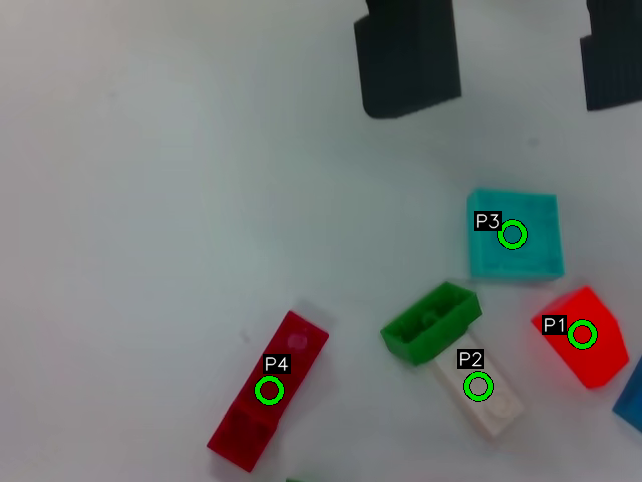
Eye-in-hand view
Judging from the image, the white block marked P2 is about 31 mm long.
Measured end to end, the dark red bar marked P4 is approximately 48 mm.
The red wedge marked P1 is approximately 23 mm in width.
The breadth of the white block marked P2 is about 17 mm.
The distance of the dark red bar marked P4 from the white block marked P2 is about 70 mm.
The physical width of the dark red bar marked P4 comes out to 15 mm.
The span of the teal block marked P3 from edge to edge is 33 mm.
